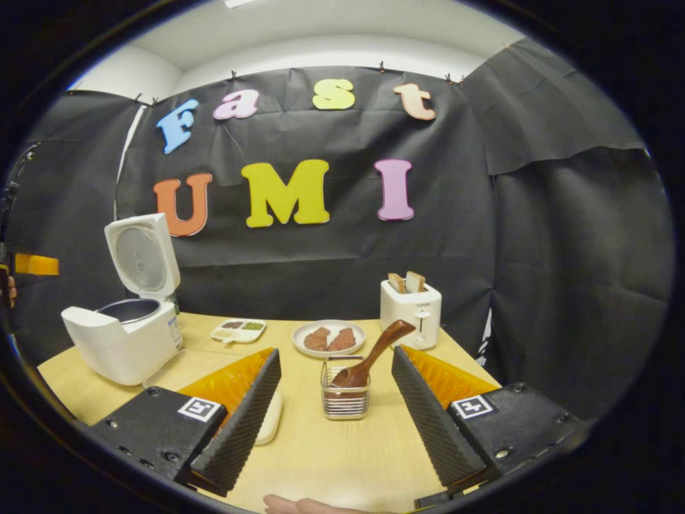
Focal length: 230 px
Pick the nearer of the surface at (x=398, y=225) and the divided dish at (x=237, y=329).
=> the divided dish at (x=237, y=329)
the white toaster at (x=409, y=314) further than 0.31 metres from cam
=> yes
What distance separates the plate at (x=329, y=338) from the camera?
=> 0.619 metres
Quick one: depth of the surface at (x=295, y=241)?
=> 0.946 metres
